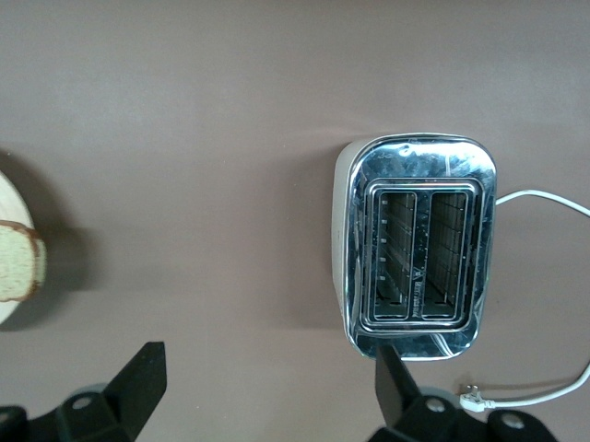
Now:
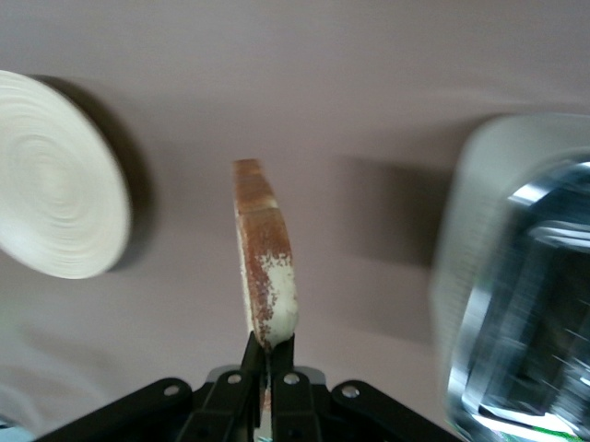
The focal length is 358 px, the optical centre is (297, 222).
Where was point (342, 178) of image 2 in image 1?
[255, 196]
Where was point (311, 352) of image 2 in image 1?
[245, 356]
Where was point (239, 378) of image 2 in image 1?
on the gripper
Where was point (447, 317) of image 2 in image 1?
[338, 272]
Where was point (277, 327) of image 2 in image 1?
moved
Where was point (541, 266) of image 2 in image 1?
[376, 208]
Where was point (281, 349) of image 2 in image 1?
on the gripper
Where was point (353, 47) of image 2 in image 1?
[253, 103]
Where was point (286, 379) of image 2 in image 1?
on the gripper
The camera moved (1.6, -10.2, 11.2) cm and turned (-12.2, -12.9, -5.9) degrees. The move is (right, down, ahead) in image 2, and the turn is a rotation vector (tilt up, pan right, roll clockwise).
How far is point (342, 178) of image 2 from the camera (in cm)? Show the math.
In image 1: (255, 196)
Lens distortion: small
Corrected for the turn = (255, 196) rotated by (12.2, 12.9, 5.9) degrees = (343, 117)
Disparity in y = 117 − 178 = -61 px
Pixels from centre = 117 − 222 = -105 px
Depth = (focal length × move down − pixels from centre × move ahead) / disparity = (358 × (-10.2) − (-105) × 11.2) / (-61) = (-3651.6 − (-1176)) / (-61) = -2475.6 / (-61) = 40.6 cm
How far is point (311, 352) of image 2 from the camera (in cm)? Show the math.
In image 1: (245, 356)
Lens distortion: small
Corrected for the turn = (245, 356) rotated by (12.2, 12.9, 5.9) degrees = (318, 272)
Disparity in y = 272 − 352 = -80 px
Pixels from centre = 272 − 222 = 50 px
Depth = (focal length × move down − pixels from centre × move ahead) / disparity = (358 × (-10.2) − 50 × 11.2) / (-80) = (-3651.6 − 560) / (-80) = -4211.6 / (-80) = 52.6 cm
